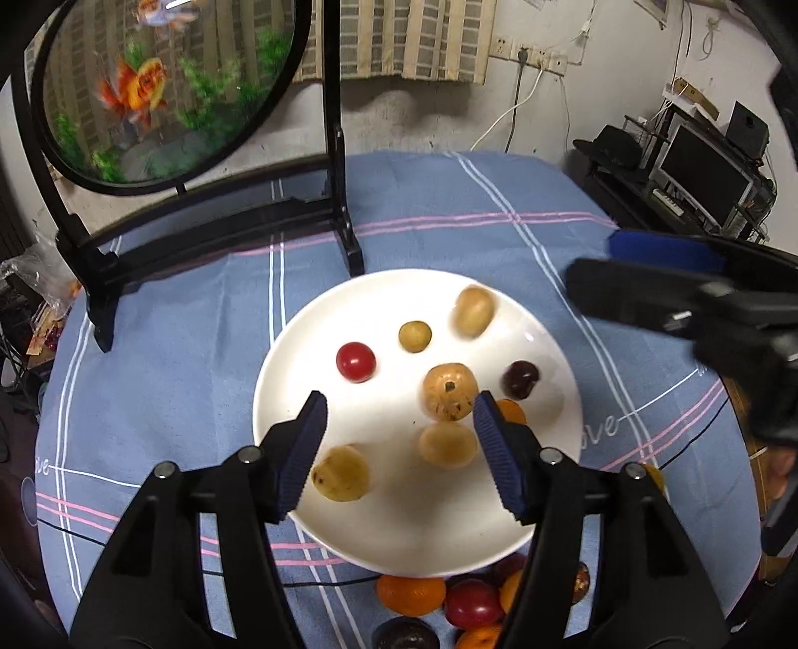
[request] To shift the view from the red tomato located at 354,362 toward the dark plum, should the camera pan right or left?
[reply] Right
[request] To carry the dark plum over to the red tomato located at 354,362, should the arm head toward the right side of the frame?
[reply] No
